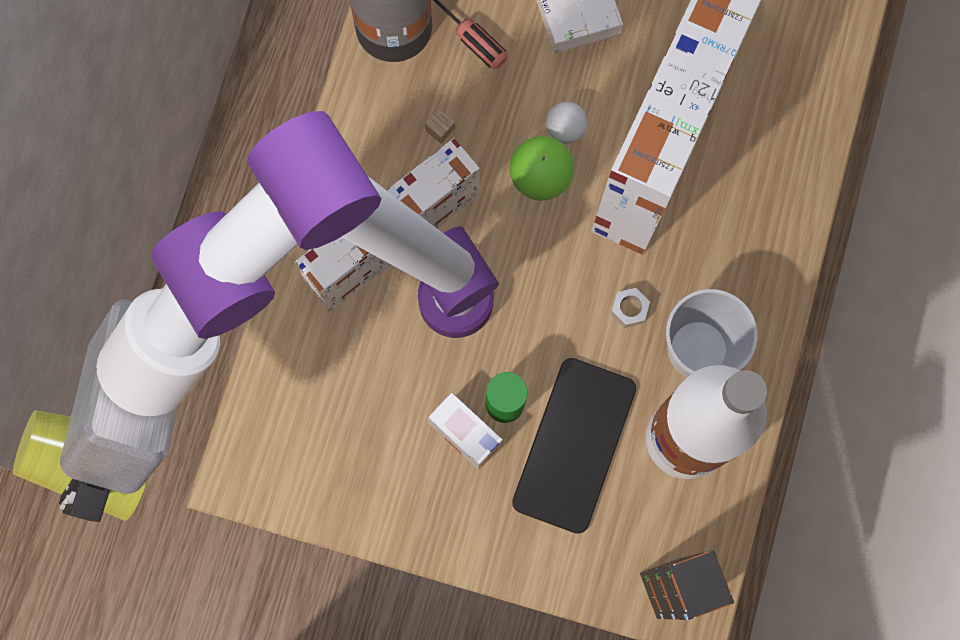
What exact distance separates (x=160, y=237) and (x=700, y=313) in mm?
1124

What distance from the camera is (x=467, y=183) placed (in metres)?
1.341

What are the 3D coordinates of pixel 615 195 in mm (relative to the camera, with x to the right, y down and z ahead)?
(117, -108, 1269)

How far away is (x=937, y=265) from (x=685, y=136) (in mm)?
610

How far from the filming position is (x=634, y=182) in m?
1.214

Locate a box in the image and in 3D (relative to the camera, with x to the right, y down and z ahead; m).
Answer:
[465, 430], at (-0.013, 0.100, 1.323)

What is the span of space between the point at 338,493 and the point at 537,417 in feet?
0.648

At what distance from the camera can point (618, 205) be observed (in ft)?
4.236

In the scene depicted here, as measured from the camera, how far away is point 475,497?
135.7 cm

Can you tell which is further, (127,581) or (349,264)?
(127,581)

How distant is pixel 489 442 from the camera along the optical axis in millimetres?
1321

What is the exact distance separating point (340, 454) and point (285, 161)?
592mm

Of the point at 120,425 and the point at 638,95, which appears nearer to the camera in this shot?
the point at 120,425

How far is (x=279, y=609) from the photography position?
218.2cm

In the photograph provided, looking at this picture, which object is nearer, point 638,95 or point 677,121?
point 677,121

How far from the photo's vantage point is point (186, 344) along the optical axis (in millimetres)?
934

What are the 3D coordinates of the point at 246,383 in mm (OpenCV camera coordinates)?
(-219, 60, 1376)

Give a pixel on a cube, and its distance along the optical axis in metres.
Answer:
(440, 126), 1.405 metres

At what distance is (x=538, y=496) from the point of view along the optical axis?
1350 millimetres
